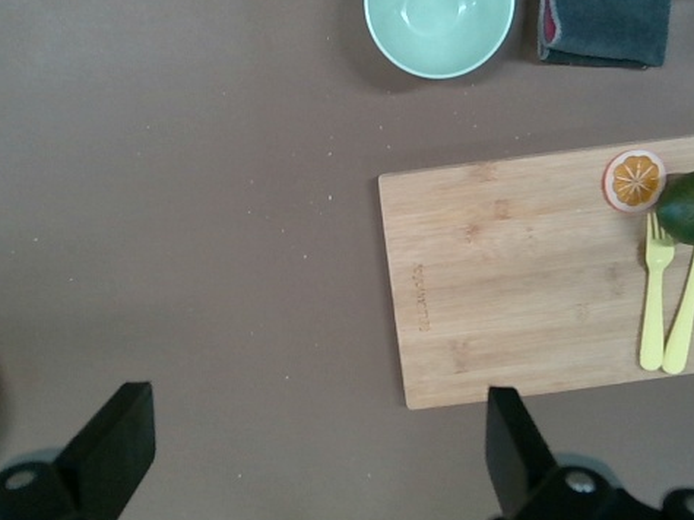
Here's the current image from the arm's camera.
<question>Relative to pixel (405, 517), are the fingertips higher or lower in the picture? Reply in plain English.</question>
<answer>The fingertips are higher in the picture.</answer>
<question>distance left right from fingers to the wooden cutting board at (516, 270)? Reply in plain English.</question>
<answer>0.159 meters right.</answer>
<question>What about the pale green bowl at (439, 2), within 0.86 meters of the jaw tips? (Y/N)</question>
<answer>Y.</answer>
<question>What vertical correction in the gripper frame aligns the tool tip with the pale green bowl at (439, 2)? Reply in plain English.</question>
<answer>Move 0.187 meters up.</answer>
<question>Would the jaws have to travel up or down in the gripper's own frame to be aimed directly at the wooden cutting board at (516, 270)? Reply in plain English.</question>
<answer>You'd move down.</answer>
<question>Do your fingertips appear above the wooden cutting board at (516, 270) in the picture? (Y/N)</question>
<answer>N.</answer>
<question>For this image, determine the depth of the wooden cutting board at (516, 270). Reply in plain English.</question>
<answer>Somewhere near 0.536 meters.</answer>
